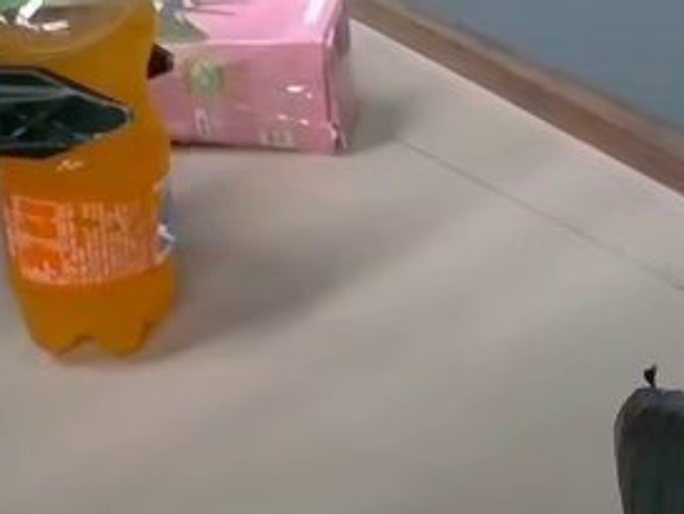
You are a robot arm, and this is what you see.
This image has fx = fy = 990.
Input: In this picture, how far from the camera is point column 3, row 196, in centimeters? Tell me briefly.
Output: 31.3cm or so.
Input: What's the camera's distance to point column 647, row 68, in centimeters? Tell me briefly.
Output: Roughly 47.1cm.
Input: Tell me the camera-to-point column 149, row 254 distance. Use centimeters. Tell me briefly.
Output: Depth: 33.0cm.
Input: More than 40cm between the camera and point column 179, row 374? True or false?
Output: False
